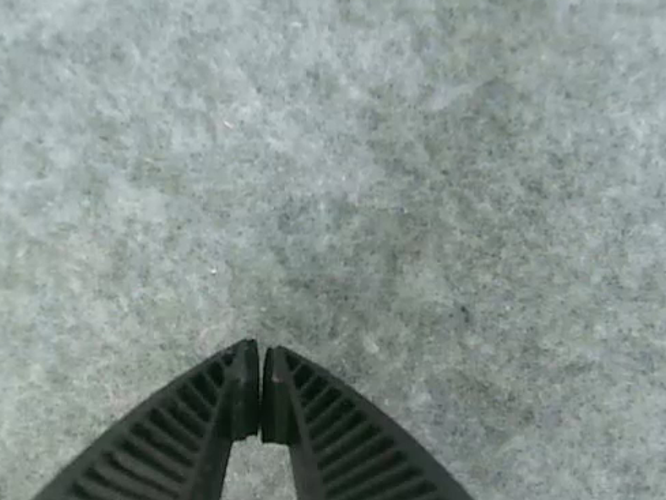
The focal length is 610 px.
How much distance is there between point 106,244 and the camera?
133 mm

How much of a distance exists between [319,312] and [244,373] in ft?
0.11

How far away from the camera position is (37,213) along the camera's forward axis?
5.14 inches

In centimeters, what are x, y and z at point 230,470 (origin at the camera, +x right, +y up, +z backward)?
(-2.3, -5.0, -13.6)

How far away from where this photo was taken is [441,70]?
0.475 feet

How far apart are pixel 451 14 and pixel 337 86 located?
0.03 meters

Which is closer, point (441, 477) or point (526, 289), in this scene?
point (441, 477)

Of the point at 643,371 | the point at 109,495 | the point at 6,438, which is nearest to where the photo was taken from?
the point at 109,495

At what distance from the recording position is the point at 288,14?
0.455ft

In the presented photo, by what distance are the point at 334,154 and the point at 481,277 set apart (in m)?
0.05

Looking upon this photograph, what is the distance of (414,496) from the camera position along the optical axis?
0.285ft

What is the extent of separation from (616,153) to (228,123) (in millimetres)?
94

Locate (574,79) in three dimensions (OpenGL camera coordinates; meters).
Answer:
(0.057, 0.041, -0.151)

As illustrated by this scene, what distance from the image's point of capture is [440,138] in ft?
0.48

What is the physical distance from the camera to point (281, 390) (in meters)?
0.11

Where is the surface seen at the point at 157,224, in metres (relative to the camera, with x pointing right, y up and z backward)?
(-0.039, 0.006, -0.135)

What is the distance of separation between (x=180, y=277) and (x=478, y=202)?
7.2 centimetres

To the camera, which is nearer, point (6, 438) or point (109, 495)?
point (109, 495)

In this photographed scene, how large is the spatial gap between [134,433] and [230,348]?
31 millimetres

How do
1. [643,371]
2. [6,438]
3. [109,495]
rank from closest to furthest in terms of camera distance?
[109,495]
[6,438]
[643,371]

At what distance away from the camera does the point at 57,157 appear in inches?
5.16

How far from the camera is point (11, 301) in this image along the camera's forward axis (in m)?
0.13

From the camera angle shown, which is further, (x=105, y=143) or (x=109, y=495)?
(x=105, y=143)
